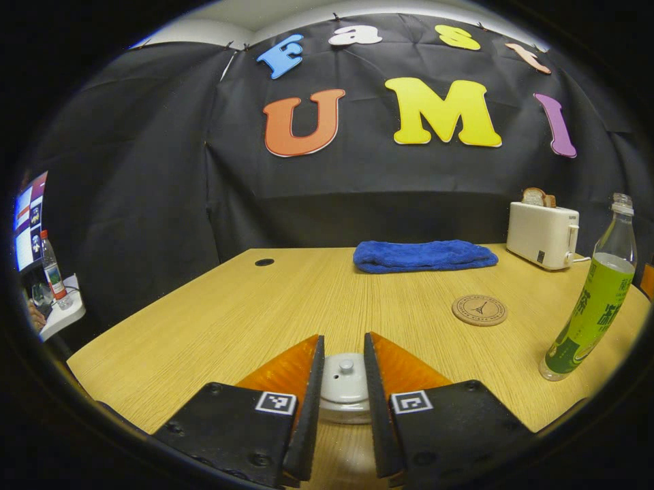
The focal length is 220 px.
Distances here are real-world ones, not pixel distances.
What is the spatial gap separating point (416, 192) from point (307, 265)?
0.373 m

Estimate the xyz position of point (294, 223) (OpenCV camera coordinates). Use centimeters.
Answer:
(-10.8, -8.1, 71.3)

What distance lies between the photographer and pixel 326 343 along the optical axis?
235 millimetres

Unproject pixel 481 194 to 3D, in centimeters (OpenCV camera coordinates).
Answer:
(43.0, -16.7, 48.5)

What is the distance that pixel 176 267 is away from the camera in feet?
2.235

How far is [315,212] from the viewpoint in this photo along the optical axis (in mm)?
675

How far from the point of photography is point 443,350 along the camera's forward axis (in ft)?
0.614

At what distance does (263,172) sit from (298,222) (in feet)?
0.801

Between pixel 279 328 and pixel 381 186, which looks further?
pixel 381 186

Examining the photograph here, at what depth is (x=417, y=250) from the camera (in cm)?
49.8

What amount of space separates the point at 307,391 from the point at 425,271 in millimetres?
408

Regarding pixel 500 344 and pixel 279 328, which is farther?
pixel 279 328

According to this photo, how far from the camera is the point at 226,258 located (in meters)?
0.820

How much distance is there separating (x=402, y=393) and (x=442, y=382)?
0.025 metres

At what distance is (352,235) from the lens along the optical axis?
2.172 feet

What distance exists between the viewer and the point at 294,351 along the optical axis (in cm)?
12.0

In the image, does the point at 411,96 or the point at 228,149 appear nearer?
the point at 411,96

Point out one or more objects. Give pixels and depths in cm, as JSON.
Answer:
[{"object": "coaster", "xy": [479, 309], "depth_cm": 24.4}, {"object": "teapot lid", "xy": [343, 372], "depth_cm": 10.8}]
